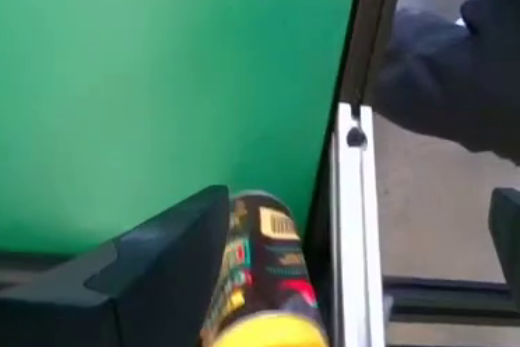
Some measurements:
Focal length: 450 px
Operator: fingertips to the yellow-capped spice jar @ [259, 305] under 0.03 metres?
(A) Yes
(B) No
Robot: (B) No
